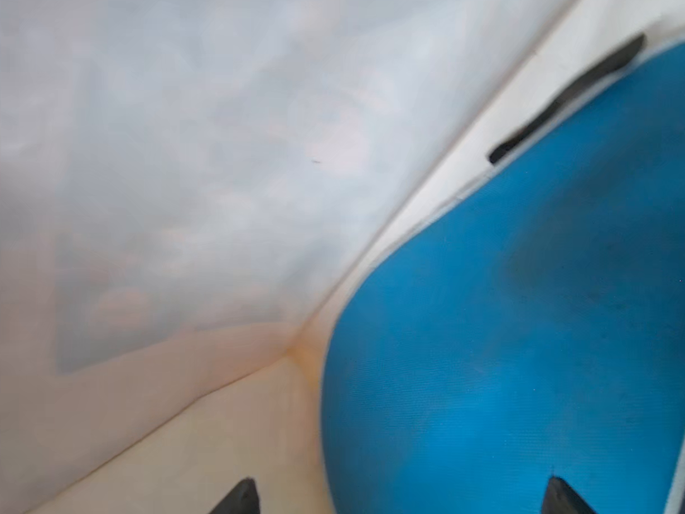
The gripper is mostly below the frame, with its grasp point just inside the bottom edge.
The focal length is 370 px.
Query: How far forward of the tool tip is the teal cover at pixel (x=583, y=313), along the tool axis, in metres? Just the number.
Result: 0.10
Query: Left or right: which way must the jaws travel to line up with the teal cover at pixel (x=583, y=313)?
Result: right
